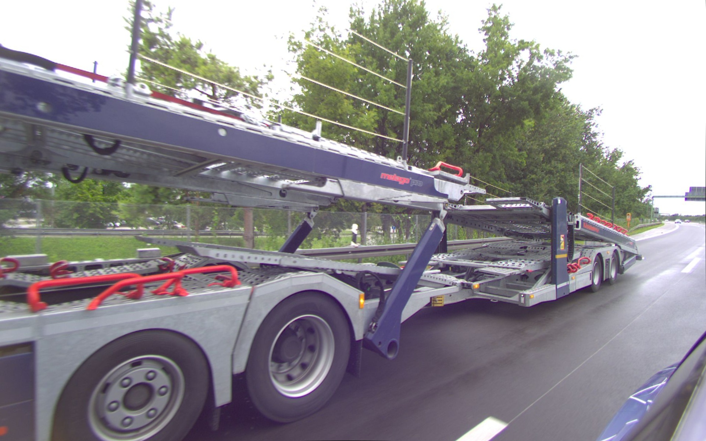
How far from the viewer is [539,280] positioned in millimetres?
7224

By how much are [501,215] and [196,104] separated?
724 centimetres

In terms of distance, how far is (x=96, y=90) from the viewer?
6.14ft

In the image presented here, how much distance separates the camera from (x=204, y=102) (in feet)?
7.42

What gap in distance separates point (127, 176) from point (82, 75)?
2479 millimetres

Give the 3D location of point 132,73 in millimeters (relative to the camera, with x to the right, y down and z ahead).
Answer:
(-1183, -751, 1997)

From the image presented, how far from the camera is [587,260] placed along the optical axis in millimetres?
7505

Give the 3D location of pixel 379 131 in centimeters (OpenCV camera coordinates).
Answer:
(28, -73, 325)

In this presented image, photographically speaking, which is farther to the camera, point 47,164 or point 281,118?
point 47,164

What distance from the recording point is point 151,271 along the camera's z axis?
12.0ft

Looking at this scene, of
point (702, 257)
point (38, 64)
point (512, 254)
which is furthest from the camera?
point (702, 257)

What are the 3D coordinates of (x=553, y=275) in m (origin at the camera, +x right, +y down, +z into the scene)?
(3.53, 0.99, 6.28)

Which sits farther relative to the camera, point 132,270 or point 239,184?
point 239,184

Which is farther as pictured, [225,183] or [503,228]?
[503,228]

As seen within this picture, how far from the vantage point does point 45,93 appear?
1.76 m

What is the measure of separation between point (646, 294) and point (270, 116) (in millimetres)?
8335

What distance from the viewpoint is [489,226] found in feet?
30.2

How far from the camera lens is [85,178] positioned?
3865mm

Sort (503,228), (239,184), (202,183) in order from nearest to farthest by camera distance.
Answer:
1. (202,183)
2. (239,184)
3. (503,228)

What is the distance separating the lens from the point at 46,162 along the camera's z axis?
3.64 meters

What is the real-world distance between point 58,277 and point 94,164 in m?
1.28

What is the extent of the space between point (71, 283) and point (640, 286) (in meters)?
10.4

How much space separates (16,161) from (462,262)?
6.36 metres
